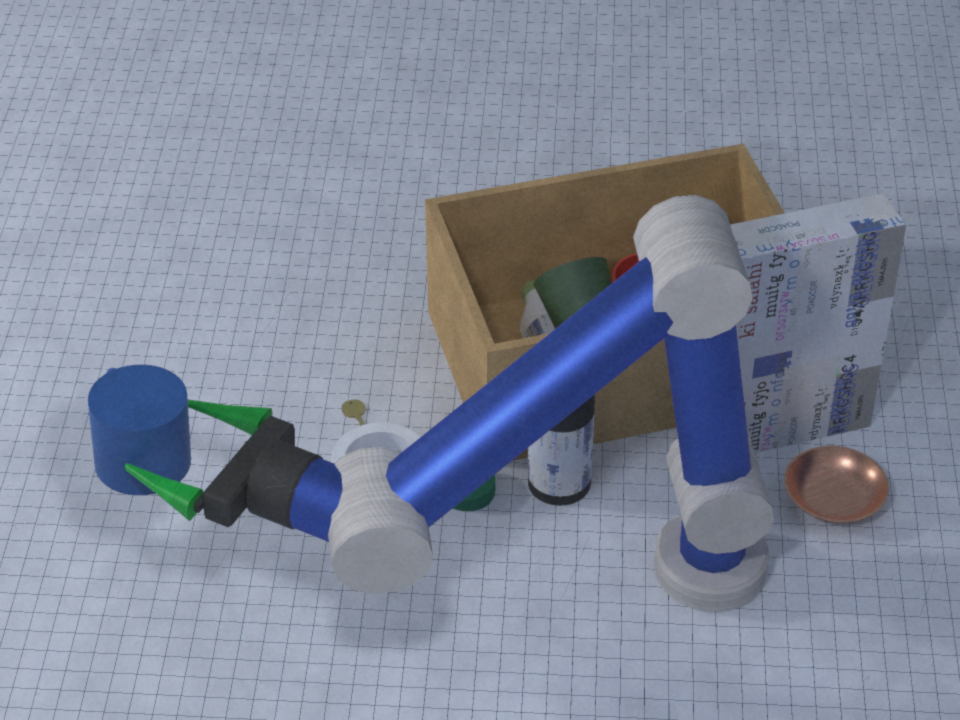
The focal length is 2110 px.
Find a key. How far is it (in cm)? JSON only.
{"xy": [354, 410], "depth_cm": 235.8}
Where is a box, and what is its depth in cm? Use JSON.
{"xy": [816, 317], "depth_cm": 219.2}
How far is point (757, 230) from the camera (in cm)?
213.3
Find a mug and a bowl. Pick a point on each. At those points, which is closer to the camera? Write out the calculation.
Mug: at (139, 426), depth ≈ 189.5 cm
Bowl: at (836, 484), depth ≈ 227.3 cm
Compare the depths: 189.5 < 227.3
Closer: mug
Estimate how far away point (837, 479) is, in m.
2.278
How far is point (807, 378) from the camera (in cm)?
225.3
